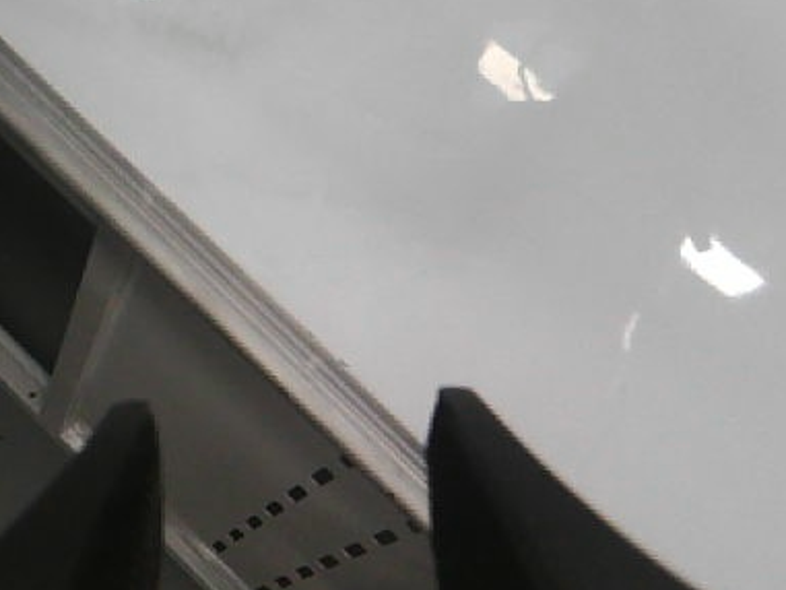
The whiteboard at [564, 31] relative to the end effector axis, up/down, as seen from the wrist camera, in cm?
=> 1.6 up
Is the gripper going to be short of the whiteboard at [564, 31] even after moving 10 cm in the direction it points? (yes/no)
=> Yes.
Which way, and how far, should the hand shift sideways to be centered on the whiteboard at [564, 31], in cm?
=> 7.3 to the right
